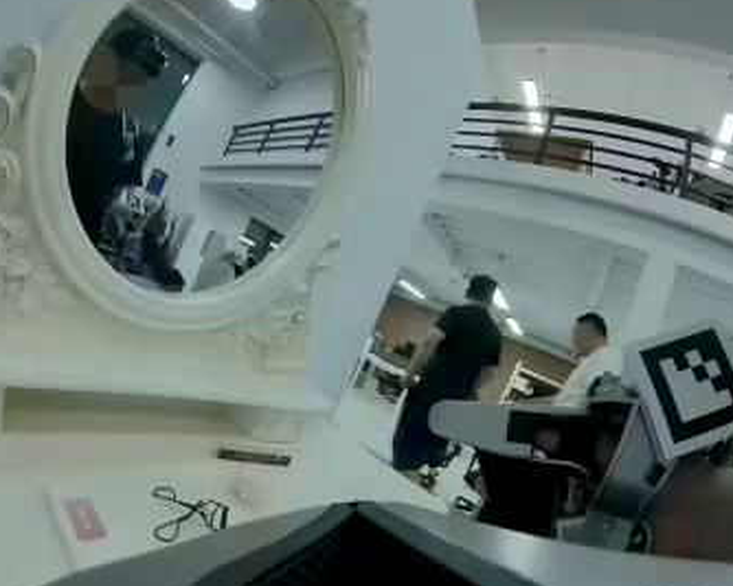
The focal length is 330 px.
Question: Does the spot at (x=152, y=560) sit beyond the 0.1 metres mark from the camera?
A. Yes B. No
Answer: B. No

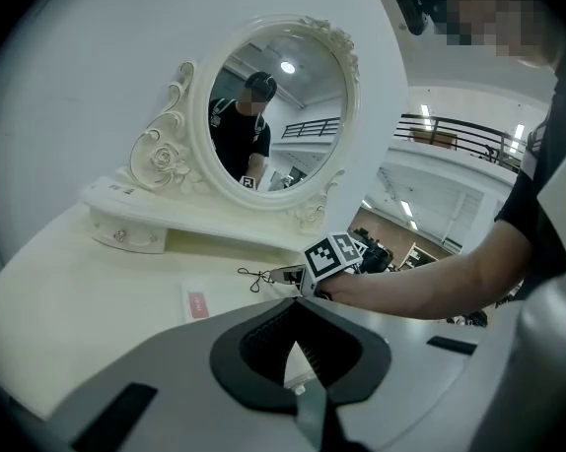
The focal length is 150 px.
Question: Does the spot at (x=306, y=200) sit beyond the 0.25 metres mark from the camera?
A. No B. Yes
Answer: B. Yes

